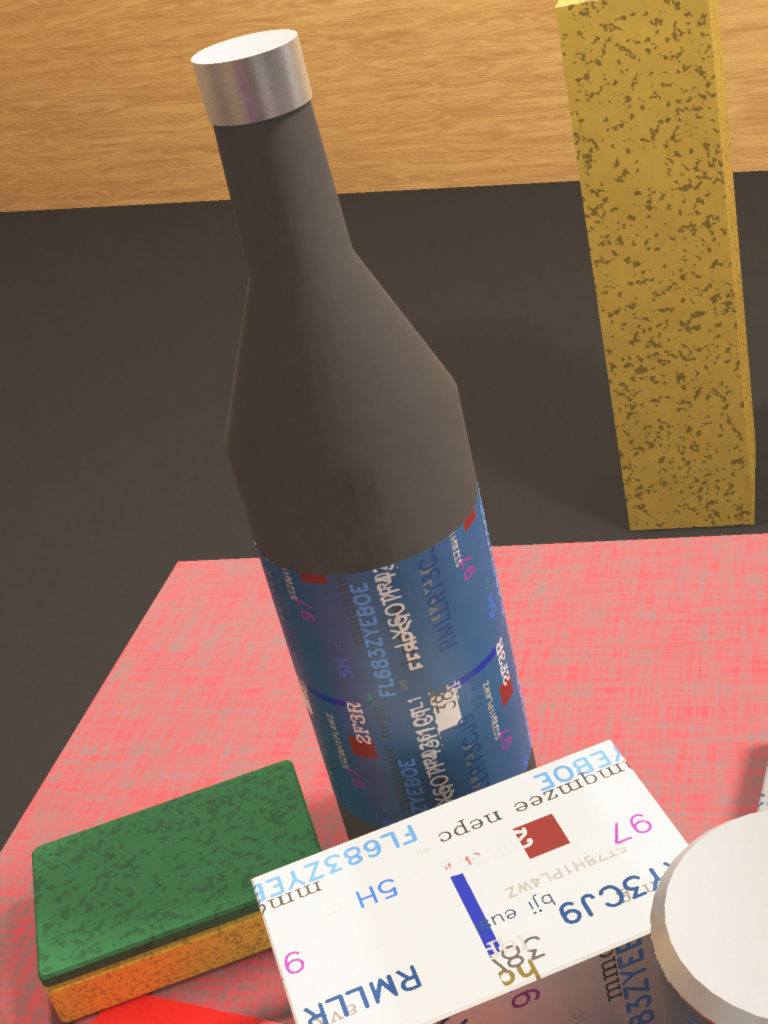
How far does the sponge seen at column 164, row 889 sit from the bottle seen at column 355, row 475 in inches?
7.5in
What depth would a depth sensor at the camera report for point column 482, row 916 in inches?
15.7in
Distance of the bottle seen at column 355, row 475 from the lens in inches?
15.6in
